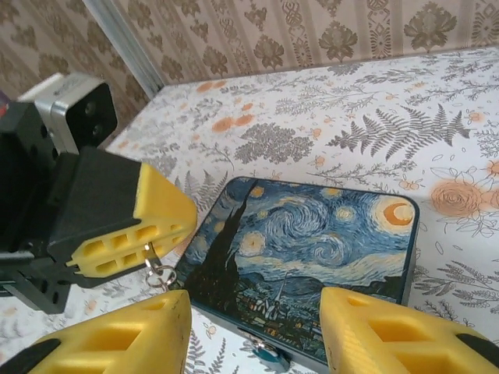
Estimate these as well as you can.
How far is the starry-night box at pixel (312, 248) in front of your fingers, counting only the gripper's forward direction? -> 11.3 cm
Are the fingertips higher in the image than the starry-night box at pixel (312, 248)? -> no
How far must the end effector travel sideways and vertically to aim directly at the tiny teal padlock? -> right by 1.5 cm / down by 13.8 cm
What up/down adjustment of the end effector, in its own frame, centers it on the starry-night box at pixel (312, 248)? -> down by 6.4 cm
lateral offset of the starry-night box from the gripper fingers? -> right by 4.4 cm
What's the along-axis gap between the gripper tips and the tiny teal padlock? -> 8.1 cm
